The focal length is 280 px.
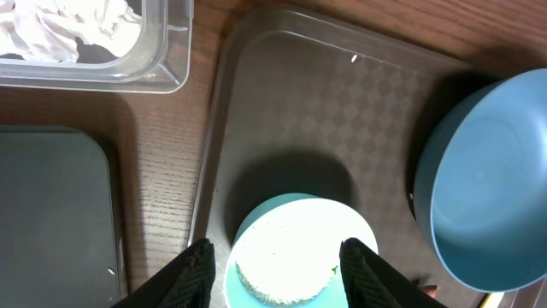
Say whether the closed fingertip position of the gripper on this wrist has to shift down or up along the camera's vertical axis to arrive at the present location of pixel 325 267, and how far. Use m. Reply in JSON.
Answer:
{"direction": "down", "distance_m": 0.068}

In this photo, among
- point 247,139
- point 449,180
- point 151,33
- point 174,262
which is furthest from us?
point 449,180

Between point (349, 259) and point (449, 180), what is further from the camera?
point (449, 180)

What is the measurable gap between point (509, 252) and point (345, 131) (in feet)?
0.72

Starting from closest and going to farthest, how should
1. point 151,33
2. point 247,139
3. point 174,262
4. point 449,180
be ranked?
point 174,262, point 151,33, point 247,139, point 449,180

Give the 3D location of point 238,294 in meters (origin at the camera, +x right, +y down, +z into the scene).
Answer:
(-0.029, 0.112, 0.221)

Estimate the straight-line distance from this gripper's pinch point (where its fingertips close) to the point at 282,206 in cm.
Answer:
10.5

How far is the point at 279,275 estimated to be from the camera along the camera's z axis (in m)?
0.24

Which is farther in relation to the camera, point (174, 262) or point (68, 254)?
point (68, 254)

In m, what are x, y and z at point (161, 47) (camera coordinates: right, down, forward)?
(-0.080, -0.075, 0.194)

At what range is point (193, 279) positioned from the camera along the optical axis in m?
0.07

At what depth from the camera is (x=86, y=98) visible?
0.19 meters

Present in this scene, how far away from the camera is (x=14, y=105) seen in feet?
0.60

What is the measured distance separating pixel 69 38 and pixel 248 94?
0.12m

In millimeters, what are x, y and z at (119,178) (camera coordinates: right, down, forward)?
(-118, 18, 208)

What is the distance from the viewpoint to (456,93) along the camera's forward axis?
261 mm

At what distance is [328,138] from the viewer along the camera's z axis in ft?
0.79

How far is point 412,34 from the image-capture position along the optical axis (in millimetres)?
241

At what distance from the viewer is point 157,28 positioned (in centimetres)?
19.1

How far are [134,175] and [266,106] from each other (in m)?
0.11

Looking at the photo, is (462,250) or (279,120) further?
(462,250)

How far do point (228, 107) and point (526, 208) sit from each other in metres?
0.33

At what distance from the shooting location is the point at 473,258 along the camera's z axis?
28.0 centimetres

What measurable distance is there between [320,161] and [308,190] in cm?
2.8

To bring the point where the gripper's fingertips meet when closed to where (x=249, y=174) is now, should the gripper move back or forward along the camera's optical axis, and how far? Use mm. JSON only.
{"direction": "forward", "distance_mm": 134}

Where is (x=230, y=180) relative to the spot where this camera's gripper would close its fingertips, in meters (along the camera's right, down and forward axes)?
(-0.036, -0.012, 0.131)

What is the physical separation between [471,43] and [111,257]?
366 millimetres
